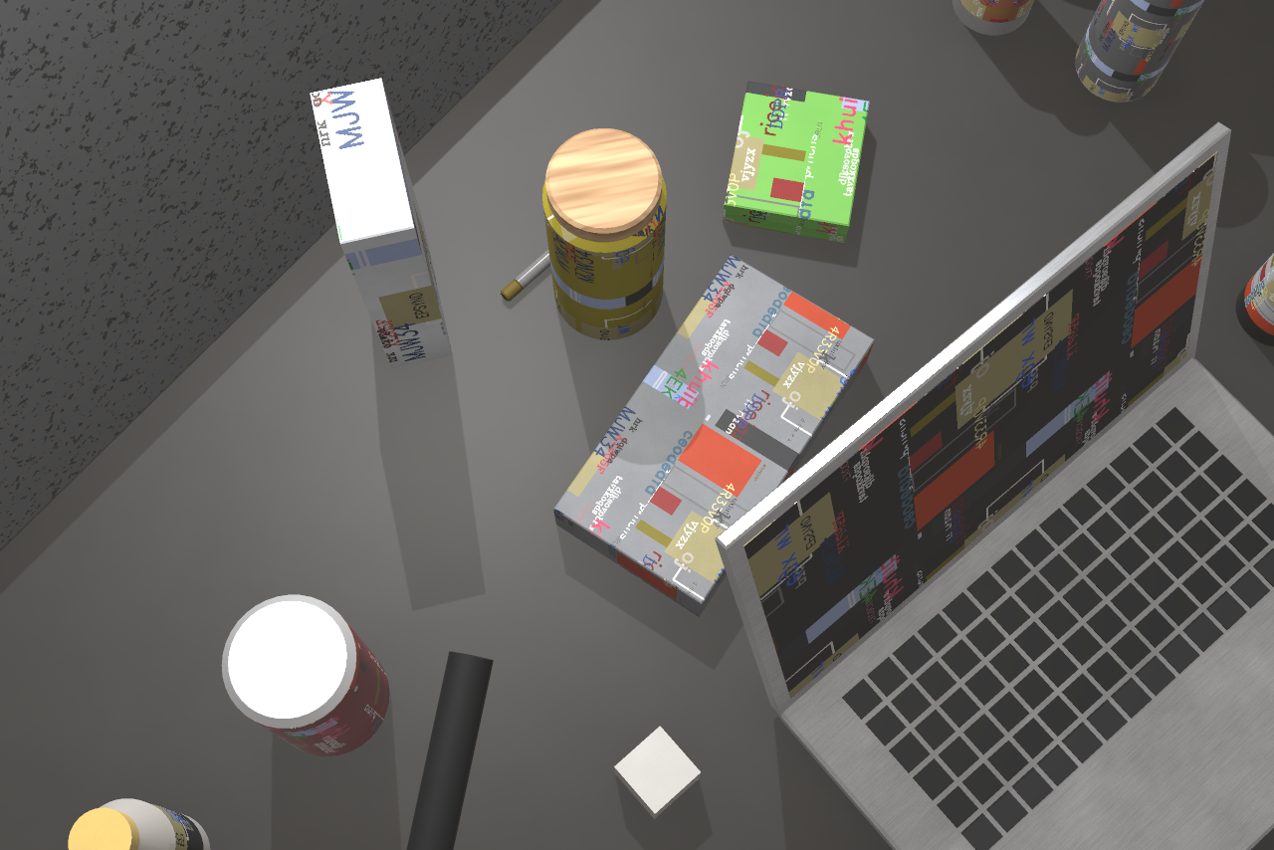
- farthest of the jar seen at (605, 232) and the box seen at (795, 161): box
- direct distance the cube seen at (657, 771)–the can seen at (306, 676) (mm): 197
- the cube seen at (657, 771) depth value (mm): 869
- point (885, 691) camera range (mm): 902
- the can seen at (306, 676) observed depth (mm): 795
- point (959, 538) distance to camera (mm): 905
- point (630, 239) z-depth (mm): 854
